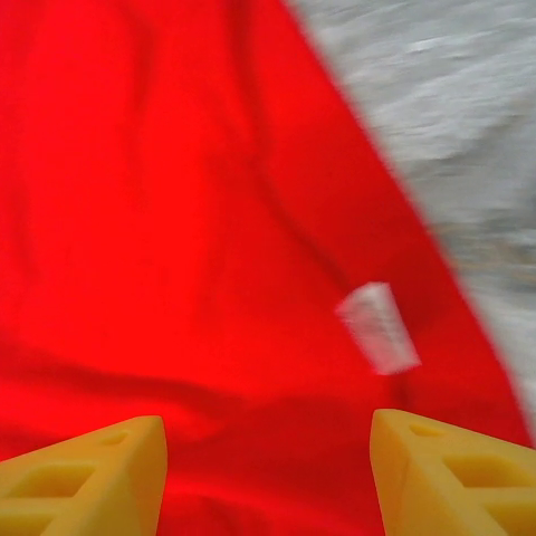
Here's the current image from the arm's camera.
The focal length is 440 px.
Query: Is the cloth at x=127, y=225 left or right of the robot hand?
Result: left
Query: Is the small white tag left or right of the robot hand?
Result: right
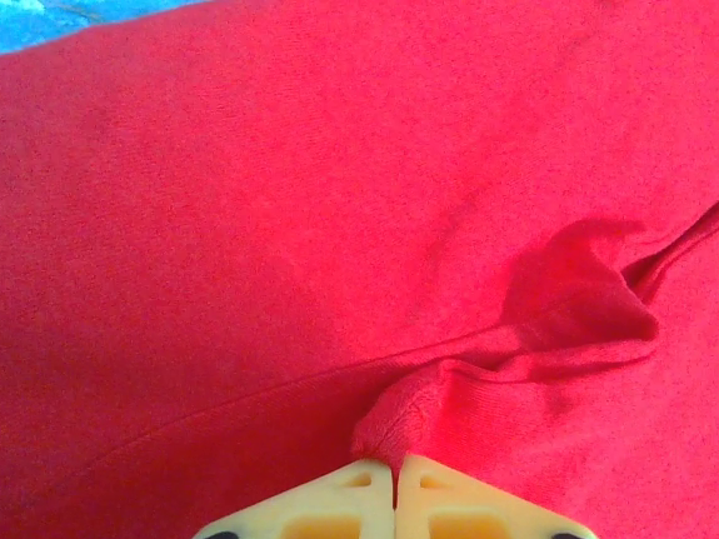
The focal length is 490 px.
Query: Is the t-shirt at x=294, y=211 left or right of the robot hand?
Result: left
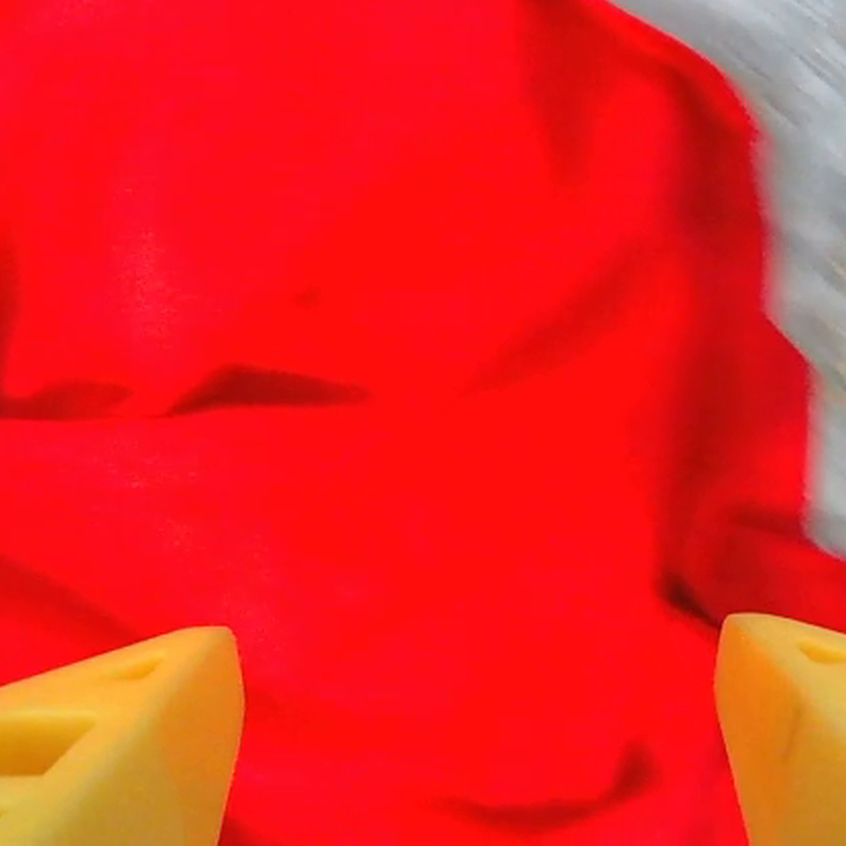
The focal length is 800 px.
Query: Is the red t-shirt at x=324, y=277 left or right of the robot hand?
Result: left
